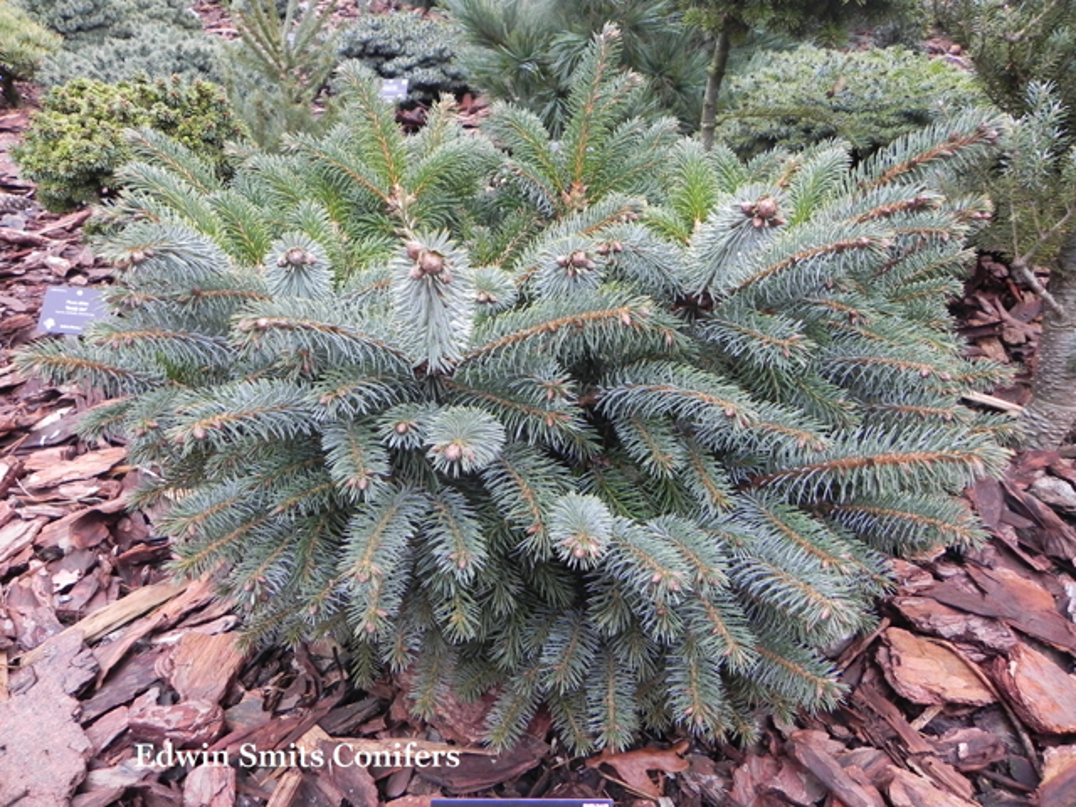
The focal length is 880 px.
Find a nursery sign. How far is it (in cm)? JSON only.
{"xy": [69, 310], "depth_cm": 98.0}
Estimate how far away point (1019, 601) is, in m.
0.716
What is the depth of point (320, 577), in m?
0.534
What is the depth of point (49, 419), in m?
0.960
